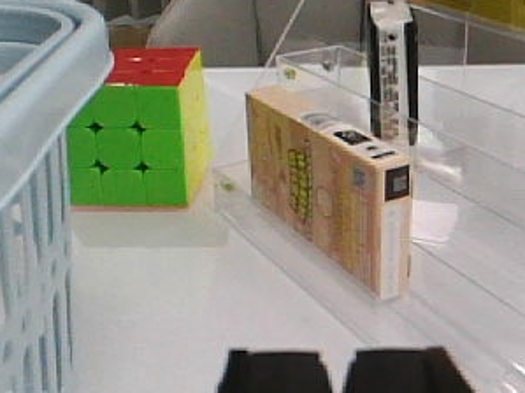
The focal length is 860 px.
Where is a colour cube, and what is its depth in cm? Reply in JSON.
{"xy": [139, 141], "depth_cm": 58.6}
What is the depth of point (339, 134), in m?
0.493
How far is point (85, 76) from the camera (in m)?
0.307
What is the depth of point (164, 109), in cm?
57.5
